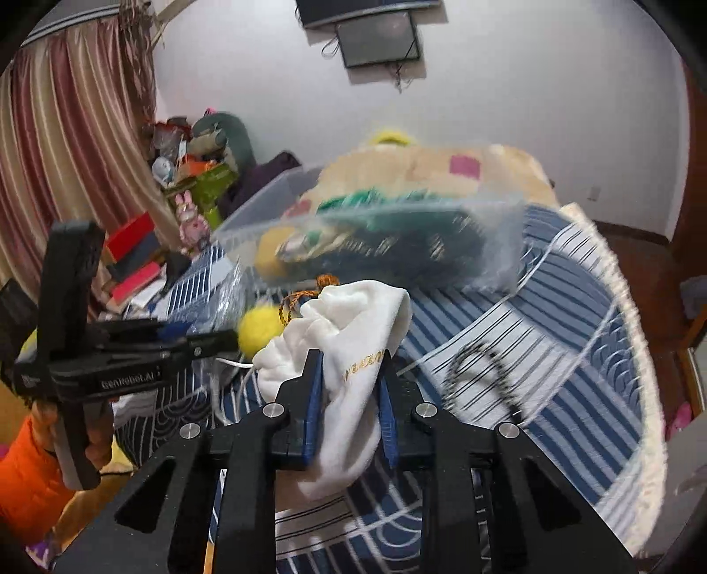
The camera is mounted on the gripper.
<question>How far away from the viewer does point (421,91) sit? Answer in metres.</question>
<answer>1.074 metres</answer>
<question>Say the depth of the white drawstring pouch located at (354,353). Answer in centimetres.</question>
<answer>10.9 centimetres</answer>
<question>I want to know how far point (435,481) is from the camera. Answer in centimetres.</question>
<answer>5.0 centimetres</answer>
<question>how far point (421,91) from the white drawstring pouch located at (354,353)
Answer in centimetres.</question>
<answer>148.2 centimetres</answer>
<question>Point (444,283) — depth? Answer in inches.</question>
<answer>7.3 inches</answer>
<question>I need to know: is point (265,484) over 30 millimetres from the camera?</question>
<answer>yes</answer>
